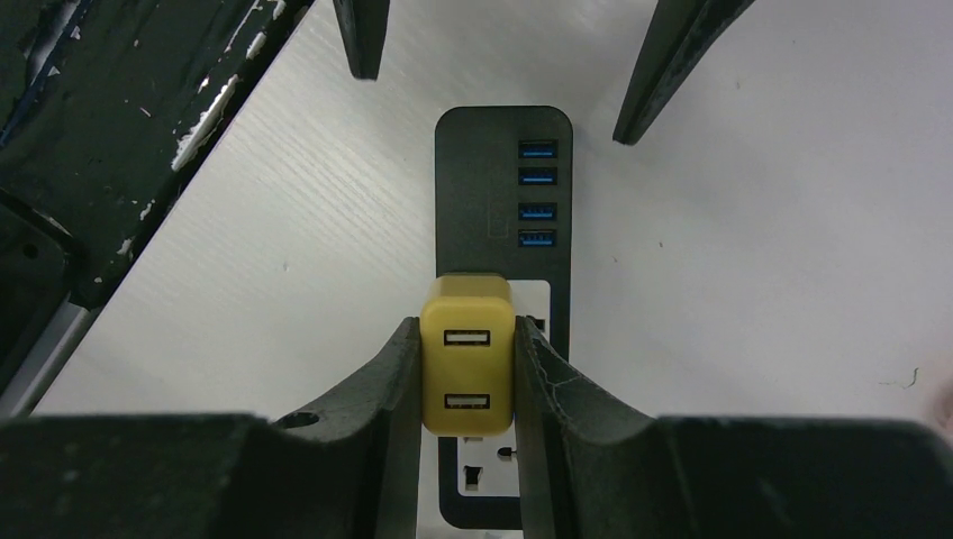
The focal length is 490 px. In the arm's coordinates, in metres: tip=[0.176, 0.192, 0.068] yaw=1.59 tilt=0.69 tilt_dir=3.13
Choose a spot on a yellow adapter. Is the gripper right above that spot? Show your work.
Yellow adapter: pixel (468, 317)
Going straight down, the gripper lands at: (468, 325)
Gap right in the image ≈ -0.001 m
Gap up in the image ≈ 0.008 m
Image right, in the arm's axes = (cos(yaw), sin(yaw)) = (cos(1.59), sin(1.59)) = (-0.019, 1.000)
Image up, in the arm's axes = (-sin(yaw), cos(yaw)) = (-1.000, -0.019)
Move = gap right * image right + gap up * image up = -0.001 * (-0.019, 1.000) + 0.008 * (-1.000, -0.019) = (-0.008, -0.001) m
Goal = tip + move = (0.176, 0.192) + (-0.008, -0.001) = (0.168, 0.191) m
Length of the move = sqrt((-0.008)^2 + (-0.001)^2) = 0.008 m
Lined up (within 0.02 m)? 0.008 < 0.02, so yes
